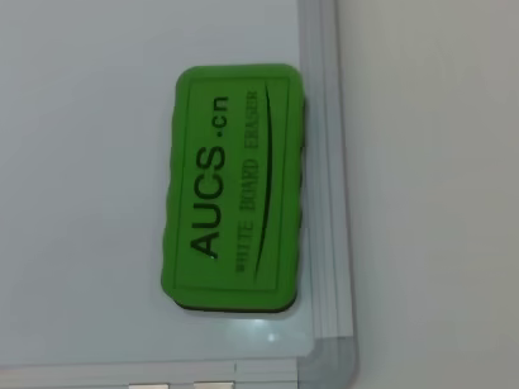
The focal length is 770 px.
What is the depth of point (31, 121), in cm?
38.3
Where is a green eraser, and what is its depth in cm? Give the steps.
Pixel: (234, 189)
Endpoints: (227, 310), (242, 66)
Size in the image = sqrt((242 - 227)^2 + (310 - 66)^2) = 244 px
Actual size ≈ 10.9 cm
Distance from the camera = focal length * actual size / size in the image = 770 * 10.9 / 244 = 34.4 cm
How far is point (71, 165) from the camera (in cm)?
37.5
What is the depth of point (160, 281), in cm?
35.7
